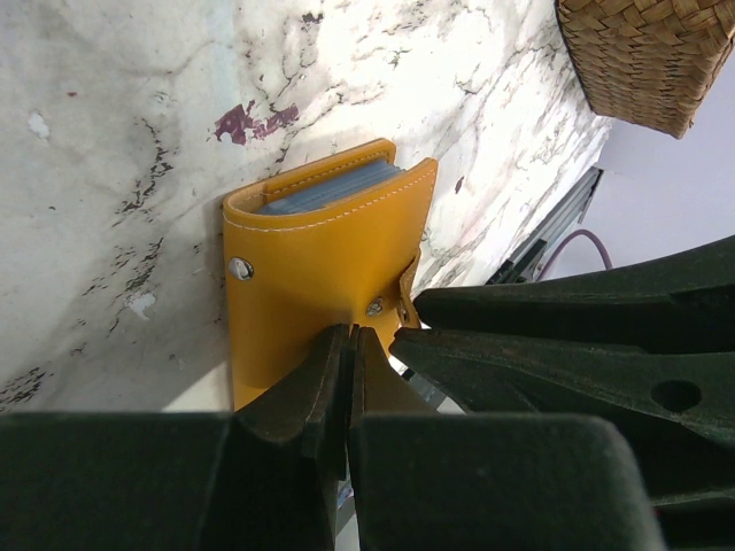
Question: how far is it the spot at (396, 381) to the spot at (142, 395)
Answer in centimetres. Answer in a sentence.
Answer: The distance separating the spot at (396, 381) and the spot at (142, 395) is roughly 7.0 cm.

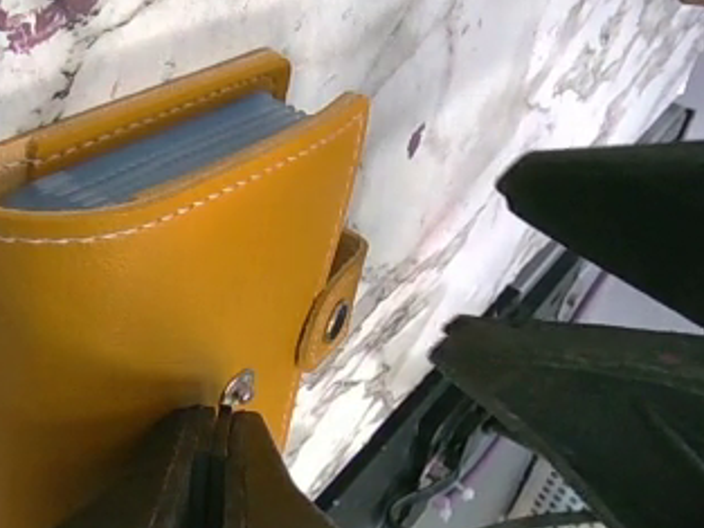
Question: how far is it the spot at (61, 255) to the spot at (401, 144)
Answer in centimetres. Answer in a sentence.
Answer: The distance separating the spot at (61, 255) and the spot at (401, 144) is roughly 14.1 cm.

